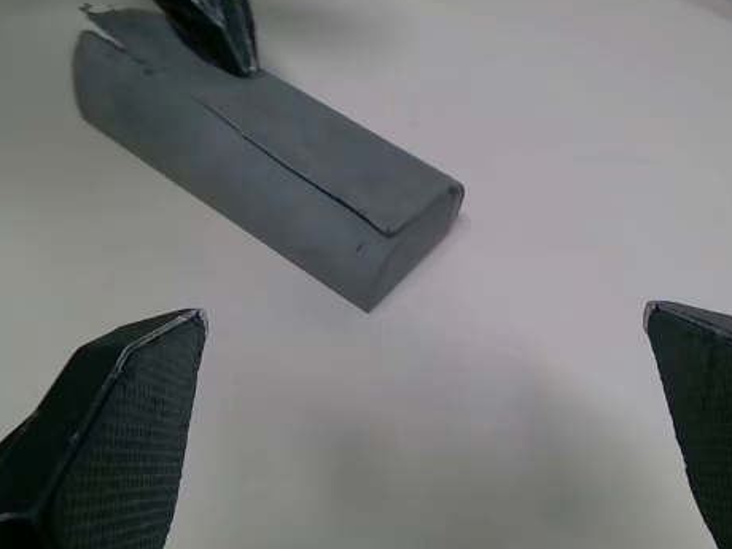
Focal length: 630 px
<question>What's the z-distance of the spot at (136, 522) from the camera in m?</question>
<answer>0.071 metres, roughly.</answer>
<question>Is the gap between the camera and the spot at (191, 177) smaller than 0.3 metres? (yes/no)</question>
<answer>yes</answer>
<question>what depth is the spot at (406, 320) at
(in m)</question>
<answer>About 0.206 metres from the camera.</answer>
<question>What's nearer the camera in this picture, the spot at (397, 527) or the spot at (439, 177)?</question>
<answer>Going with the spot at (397, 527).</answer>
